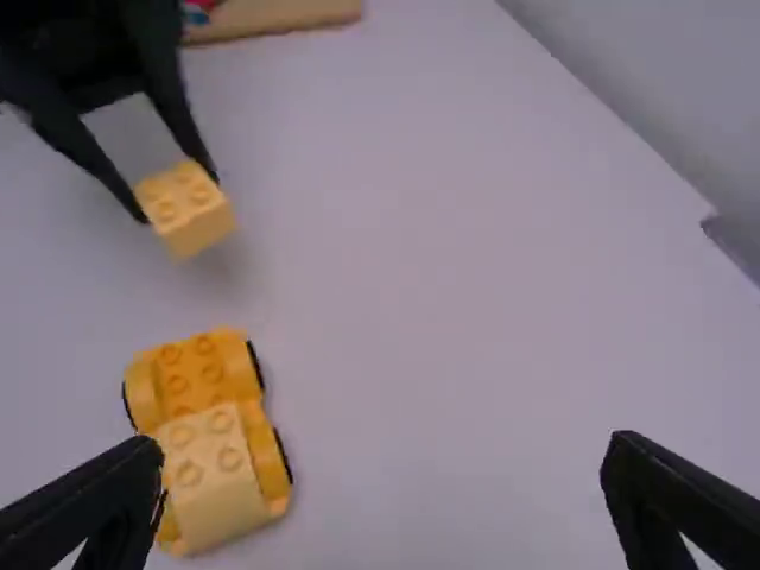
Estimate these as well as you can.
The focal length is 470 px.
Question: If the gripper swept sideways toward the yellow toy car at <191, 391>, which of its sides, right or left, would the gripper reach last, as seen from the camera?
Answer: left

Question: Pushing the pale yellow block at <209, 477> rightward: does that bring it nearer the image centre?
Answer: yes

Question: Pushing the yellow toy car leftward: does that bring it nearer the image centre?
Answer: no

